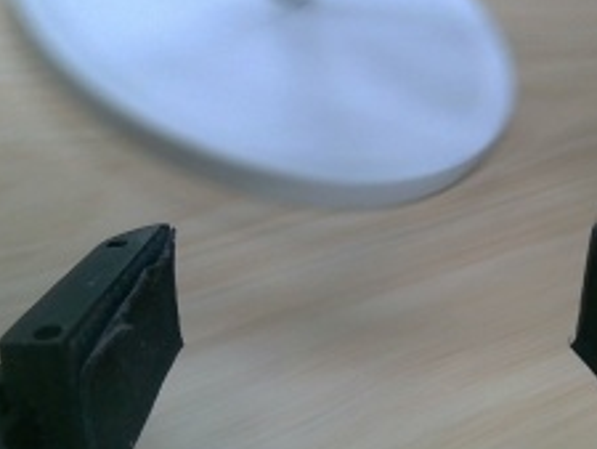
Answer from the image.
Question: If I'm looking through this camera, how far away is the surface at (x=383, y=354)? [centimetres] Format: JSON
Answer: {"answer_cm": 16.5}

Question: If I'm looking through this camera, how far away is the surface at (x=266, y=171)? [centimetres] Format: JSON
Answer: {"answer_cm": 17.9}

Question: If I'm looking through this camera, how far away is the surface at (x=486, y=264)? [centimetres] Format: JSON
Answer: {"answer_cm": 19.8}

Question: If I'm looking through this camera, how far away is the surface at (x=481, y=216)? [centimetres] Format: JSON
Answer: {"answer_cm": 21.1}

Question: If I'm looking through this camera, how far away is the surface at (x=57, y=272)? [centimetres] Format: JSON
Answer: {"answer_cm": 15.1}

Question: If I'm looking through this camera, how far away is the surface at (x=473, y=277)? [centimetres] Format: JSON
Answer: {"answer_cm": 19.2}

